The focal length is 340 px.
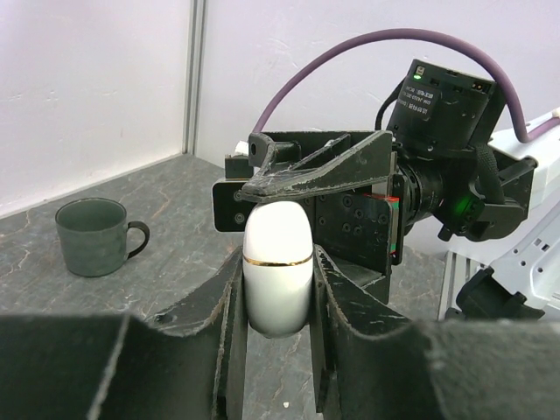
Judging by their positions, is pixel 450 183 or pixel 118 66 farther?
pixel 118 66

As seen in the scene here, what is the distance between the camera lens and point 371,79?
0.70 meters

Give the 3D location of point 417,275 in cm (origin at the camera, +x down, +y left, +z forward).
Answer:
(12.5, -26.0, 66.7)

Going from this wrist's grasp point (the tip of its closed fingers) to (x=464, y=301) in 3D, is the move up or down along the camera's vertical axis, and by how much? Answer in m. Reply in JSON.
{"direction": "down", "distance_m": 0.102}

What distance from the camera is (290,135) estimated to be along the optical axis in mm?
208

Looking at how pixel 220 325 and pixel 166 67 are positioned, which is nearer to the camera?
pixel 220 325

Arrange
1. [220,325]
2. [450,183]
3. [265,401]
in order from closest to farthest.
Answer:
[220,325] < [450,183] < [265,401]

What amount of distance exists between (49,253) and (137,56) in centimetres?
44.5

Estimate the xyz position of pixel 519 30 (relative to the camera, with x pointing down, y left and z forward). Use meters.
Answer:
(-0.306, -0.395, 0.572)

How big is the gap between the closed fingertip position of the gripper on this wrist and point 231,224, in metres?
0.13

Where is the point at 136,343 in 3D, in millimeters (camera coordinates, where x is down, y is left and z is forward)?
(15, 17, 38)

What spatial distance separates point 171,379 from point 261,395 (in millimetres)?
400

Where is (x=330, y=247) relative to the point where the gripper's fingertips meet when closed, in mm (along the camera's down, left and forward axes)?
(3, -28, 54)

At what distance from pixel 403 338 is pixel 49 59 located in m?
0.73

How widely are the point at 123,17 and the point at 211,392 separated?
2.586 ft

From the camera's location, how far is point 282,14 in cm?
73.3

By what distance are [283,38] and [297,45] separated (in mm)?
37

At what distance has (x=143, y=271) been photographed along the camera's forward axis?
1.743 feet

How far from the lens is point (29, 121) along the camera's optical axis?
585 mm

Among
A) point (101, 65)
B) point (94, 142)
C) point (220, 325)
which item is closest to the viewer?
point (220, 325)

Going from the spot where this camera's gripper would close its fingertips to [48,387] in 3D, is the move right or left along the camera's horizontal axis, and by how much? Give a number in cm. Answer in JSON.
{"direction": "left", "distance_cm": 1.9}

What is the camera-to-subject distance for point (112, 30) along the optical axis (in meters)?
0.65

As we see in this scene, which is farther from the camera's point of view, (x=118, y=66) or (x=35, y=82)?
(x=118, y=66)

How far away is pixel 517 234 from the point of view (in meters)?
0.69

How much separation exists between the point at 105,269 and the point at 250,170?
0.35 meters

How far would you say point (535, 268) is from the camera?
0.40 meters

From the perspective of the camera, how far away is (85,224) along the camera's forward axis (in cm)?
51.0
